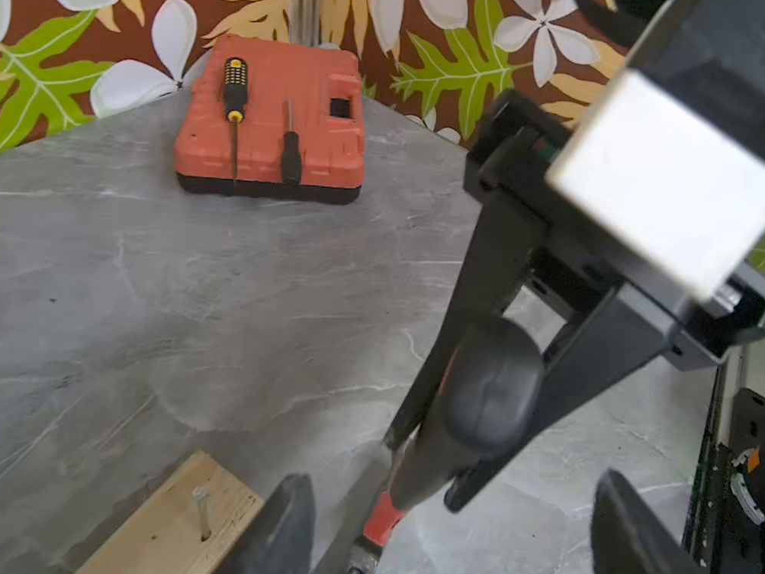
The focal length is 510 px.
Prompt: Say whether the wooden block is less than 0.1 m from the pincer tips.
Response: no

